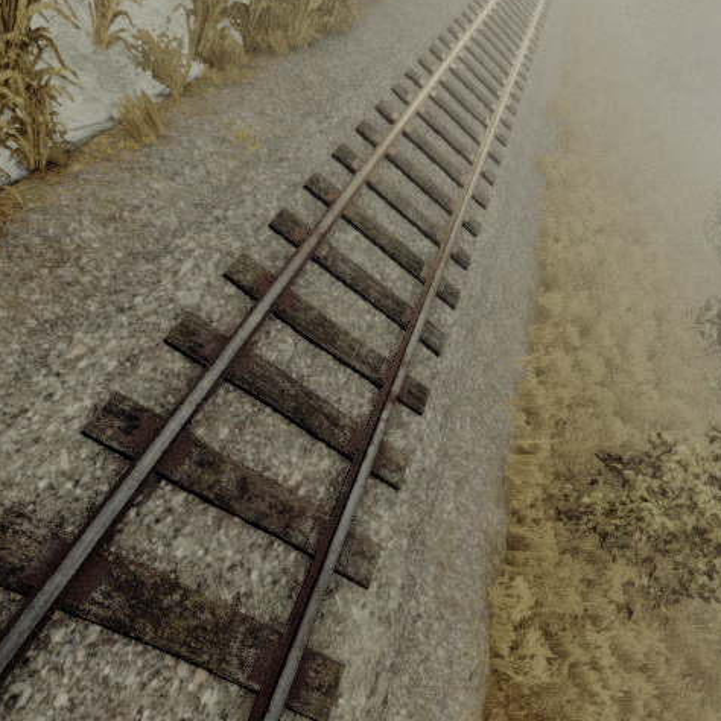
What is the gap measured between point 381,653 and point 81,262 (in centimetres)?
411

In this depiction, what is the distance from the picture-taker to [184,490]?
145 inches

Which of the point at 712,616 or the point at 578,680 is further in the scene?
the point at 712,616

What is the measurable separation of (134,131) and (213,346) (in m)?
2.83

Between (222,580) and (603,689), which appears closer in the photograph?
(222,580)

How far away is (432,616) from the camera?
14.3 feet

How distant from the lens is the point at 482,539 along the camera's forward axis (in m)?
5.19

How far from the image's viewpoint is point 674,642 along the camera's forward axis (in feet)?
20.9

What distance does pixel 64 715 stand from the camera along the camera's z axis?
2751 millimetres

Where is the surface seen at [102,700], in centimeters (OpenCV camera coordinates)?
(-150, 200, 286)

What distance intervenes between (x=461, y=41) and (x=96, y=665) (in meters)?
13.4

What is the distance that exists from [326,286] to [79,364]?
2607mm

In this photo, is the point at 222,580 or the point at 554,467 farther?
the point at 554,467

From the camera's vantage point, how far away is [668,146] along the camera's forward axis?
982 inches

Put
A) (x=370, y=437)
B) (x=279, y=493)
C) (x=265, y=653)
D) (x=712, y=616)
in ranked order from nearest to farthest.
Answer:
1. (x=265, y=653)
2. (x=279, y=493)
3. (x=370, y=437)
4. (x=712, y=616)

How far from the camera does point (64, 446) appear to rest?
11.4 feet

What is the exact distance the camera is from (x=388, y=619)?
4.02 meters

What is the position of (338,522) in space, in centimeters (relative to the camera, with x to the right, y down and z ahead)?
(-17, 135, 398)

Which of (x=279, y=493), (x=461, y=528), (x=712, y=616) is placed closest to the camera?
(x=279, y=493)

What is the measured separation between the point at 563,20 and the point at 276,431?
2710 centimetres

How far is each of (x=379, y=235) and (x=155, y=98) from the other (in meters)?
3.42

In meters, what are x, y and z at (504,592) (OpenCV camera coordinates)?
(1.53, 2.45, 4.86)

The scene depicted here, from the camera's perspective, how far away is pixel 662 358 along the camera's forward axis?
10.8 metres
